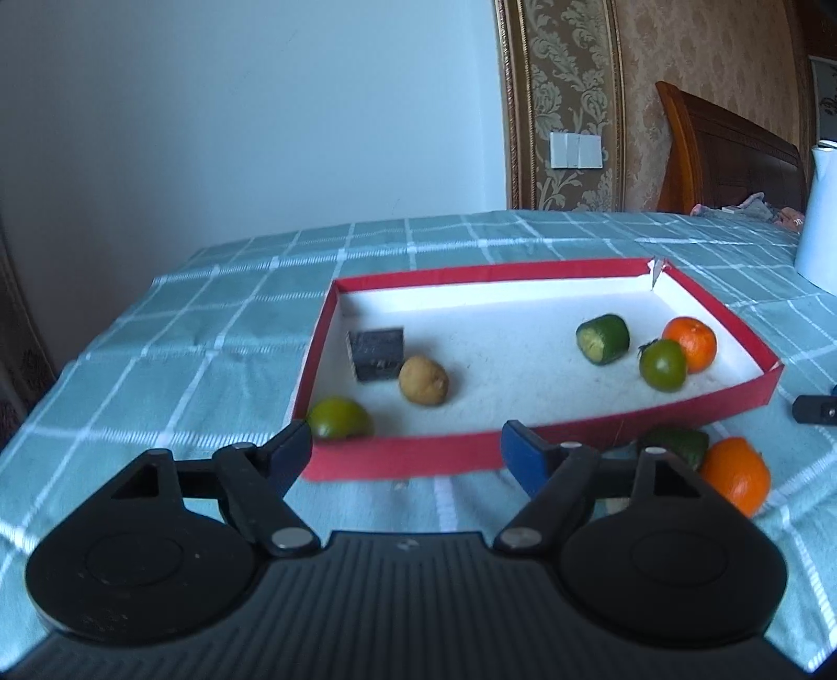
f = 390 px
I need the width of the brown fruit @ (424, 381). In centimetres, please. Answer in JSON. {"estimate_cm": 3.0}
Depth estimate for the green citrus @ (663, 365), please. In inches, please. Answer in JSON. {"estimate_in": 8.1}
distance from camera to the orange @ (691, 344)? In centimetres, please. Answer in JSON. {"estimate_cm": 21.6}
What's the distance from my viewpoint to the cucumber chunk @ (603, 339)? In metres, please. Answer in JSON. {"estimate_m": 0.237}
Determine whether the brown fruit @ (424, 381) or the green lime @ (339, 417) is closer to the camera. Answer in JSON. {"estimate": "green lime"}
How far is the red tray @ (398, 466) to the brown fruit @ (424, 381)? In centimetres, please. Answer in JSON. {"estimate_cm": 5.6}
